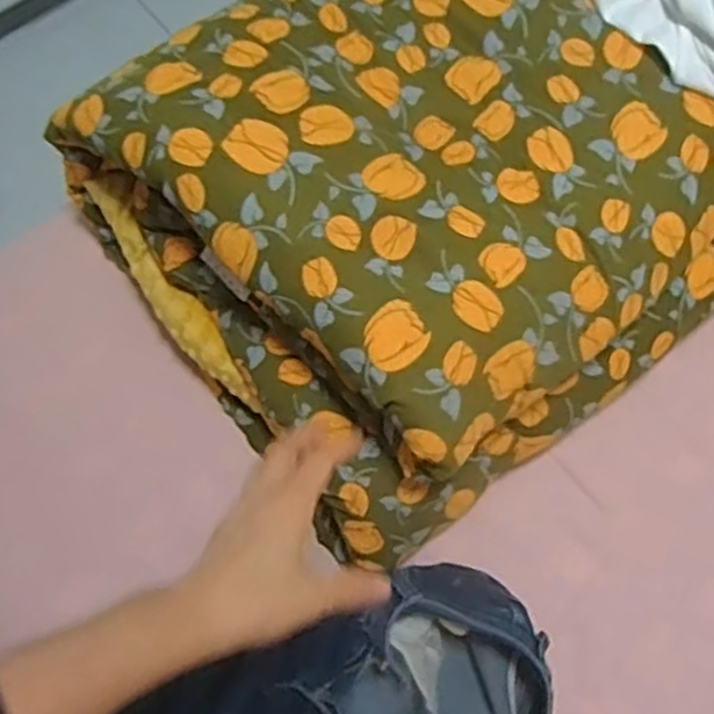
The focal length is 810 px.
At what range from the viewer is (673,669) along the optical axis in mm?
799

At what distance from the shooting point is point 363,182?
650 mm

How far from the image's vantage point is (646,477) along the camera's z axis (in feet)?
2.79

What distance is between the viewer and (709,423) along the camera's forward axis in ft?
2.81

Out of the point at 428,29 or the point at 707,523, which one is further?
the point at 707,523

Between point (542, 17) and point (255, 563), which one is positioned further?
point (542, 17)

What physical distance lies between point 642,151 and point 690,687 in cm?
51.0

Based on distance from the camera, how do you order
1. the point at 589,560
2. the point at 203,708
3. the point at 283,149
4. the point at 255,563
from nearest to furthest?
the point at 255,563
the point at 283,149
the point at 203,708
the point at 589,560

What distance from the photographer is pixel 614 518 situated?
84.0 cm

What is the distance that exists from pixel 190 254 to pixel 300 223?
0.18 m

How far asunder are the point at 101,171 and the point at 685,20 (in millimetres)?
576

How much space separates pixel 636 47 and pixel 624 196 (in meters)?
0.14

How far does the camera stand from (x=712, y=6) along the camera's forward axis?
2.139 ft

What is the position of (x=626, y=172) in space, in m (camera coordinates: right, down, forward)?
(0.227, -0.155, 0.666)

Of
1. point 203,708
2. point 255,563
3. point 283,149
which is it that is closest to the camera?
point 255,563

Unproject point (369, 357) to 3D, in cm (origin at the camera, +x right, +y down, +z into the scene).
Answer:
(1.0, -0.1, 61.5)

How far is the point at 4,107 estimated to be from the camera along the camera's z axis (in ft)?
5.49

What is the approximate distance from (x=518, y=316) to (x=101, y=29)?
1.41 metres

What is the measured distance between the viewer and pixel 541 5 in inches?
28.26

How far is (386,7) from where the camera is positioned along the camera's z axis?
29.40 inches

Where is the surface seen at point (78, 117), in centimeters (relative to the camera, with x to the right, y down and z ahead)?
(-25.4, -21.9, 73.1)

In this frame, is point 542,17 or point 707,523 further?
point 707,523

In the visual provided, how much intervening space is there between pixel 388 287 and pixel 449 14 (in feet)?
0.98
